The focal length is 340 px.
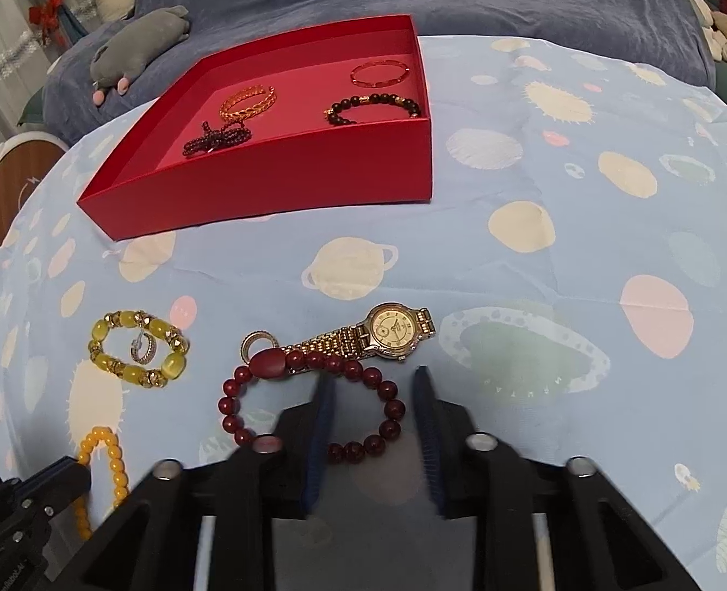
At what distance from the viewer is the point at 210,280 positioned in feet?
0.555

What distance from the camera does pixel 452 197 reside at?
0.169m

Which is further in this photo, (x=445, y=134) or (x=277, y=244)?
(x=445, y=134)

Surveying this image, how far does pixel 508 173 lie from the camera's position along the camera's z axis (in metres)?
0.172

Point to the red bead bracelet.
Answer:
(269, 363)

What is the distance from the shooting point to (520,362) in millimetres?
120

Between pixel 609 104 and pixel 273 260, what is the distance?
31.0cm

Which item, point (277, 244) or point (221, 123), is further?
point (221, 123)

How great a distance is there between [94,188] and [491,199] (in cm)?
27.2

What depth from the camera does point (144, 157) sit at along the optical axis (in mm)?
235

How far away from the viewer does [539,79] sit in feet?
0.753

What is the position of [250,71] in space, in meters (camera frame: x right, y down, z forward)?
(-0.130, -0.253, 0.305)

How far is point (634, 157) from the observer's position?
0.168 meters

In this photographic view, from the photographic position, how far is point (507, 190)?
0.166 metres

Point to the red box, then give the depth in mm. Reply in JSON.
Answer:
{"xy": [284, 192], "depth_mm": 169}

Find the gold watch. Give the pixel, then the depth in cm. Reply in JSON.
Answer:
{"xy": [393, 331], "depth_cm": 13.1}

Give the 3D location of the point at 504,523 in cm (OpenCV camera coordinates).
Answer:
(2.7, 4.4, 5.0)

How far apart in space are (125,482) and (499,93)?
0.359m

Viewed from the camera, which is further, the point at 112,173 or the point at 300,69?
the point at 300,69

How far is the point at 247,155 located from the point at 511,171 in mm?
144
